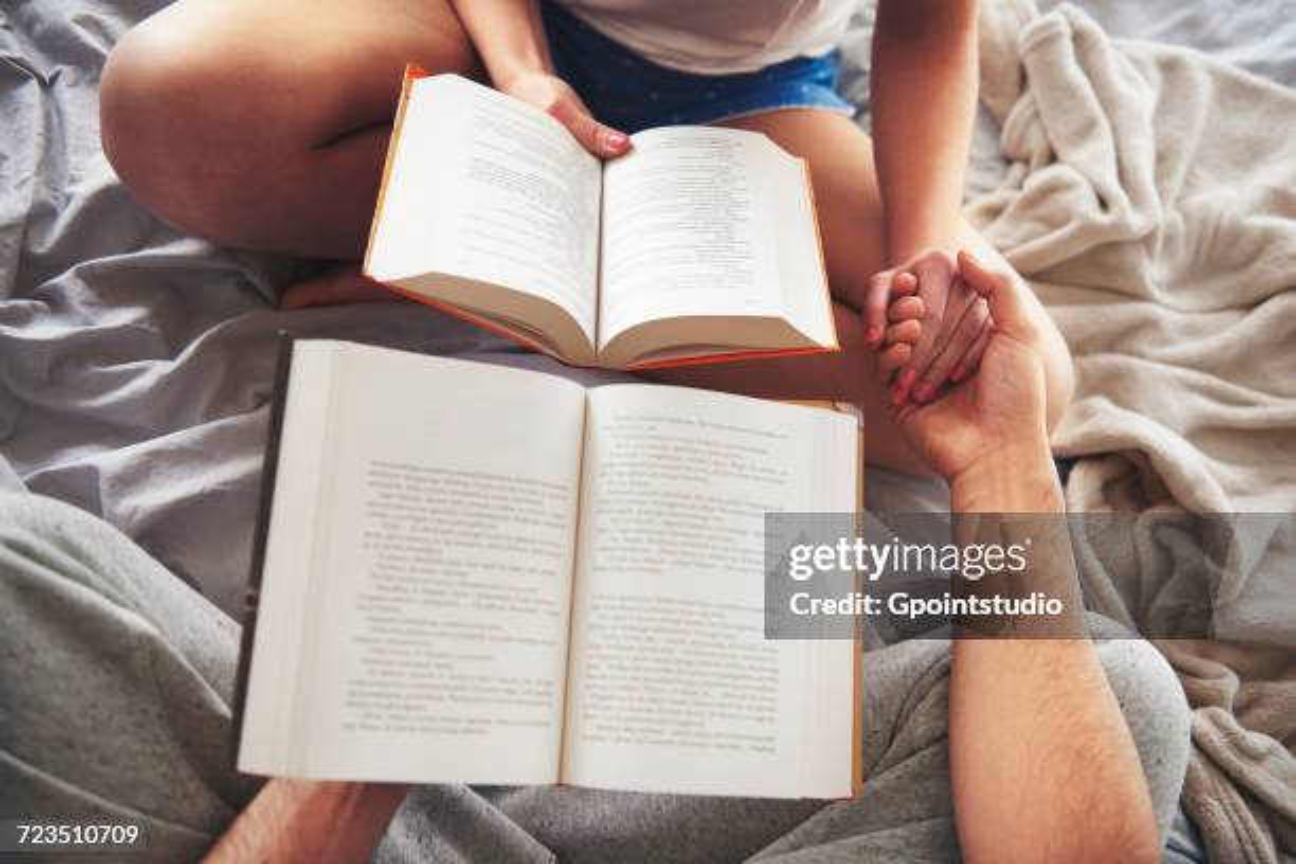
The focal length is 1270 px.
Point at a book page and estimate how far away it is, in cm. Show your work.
Position in the image: (435, 572)
Endpoints: (414, 780), (452, 361)
Size in the image = sqrt((452 - 414)**2 + (780 - 361)**2) = 421 px
True size ~ 20.2 cm
Depth = focal length * true size / size in the image = 1270 * 20.2 / 421 = 60.9 cm
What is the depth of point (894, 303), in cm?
77.9
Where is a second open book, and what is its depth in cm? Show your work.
Position in the image: (538, 583)
Endpoints: (263, 549), (856, 646)
Size in the image = sqrt((856 - 263)**2 + (646 - 549)**2) = 601 px
True size ~ 29.4 cm
Depth = focal length * true size / size in the image = 1270 * 29.4 / 601 = 62.1 cm
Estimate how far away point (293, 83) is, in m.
0.825
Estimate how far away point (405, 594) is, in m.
0.604
